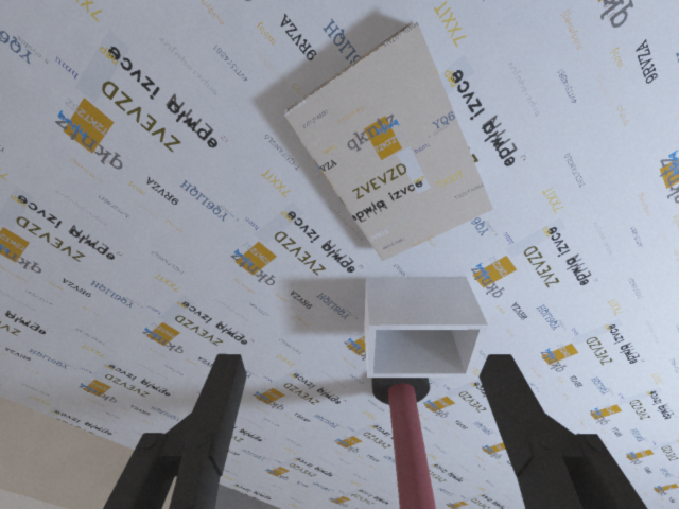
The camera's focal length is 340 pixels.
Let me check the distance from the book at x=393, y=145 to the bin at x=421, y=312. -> Around 17.9 cm.
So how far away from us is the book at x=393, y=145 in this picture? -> Around 30.2 cm.
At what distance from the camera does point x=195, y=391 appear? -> Around 57.2 cm.
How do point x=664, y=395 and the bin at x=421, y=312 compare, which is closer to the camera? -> The bin at x=421, y=312.
